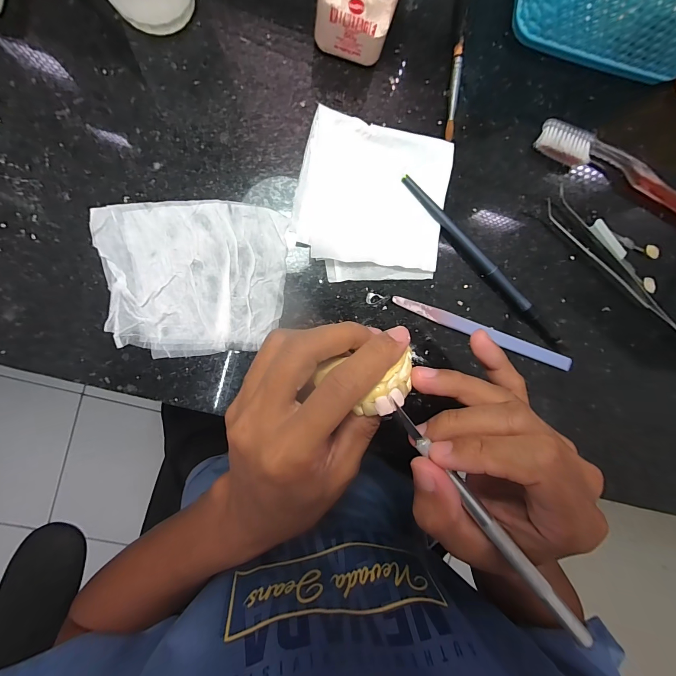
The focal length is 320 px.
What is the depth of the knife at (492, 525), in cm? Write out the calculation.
Edge pixels: (395, 411), (590, 647)
Physical size across the line of sight ≈ 14.2 cm
Size in pixels = sqrt((590 - 395)^2 + (647 - 411)^2) = 306 px
Depth = focal length * physical size / size in pixels = 320 * 14.2 / 306 = 14.8 cm
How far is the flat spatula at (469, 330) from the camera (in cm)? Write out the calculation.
Edge pixels: (392, 298), (571, 366)
Physical size across the line of sight ≈ 13.2 cm
Size in pixels = sqrt((571 - 392)^2 + (366 - 298)^2) = 191 px
Depth = focal length * physical size / size in pixels = 320 * 13.2 / 191 = 22.1 cm
